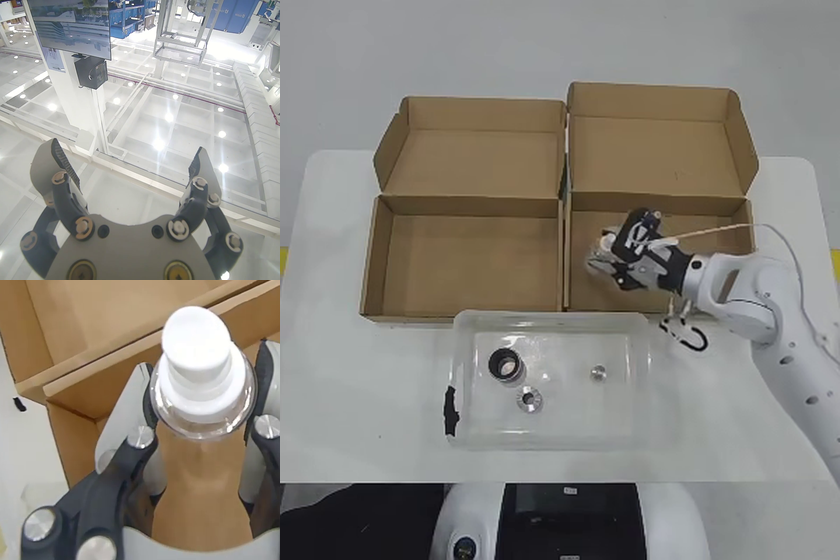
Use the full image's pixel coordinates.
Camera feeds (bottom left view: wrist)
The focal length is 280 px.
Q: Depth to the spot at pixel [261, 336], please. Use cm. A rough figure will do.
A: roughly 21 cm
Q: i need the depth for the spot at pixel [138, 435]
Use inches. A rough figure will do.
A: roughly 4 in
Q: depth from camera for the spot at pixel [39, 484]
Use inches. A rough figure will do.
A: roughly 6 in
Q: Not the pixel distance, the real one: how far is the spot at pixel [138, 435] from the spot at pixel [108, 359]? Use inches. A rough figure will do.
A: roughly 4 in
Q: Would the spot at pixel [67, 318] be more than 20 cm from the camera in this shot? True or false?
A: true
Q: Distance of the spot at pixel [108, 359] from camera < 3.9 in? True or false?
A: false
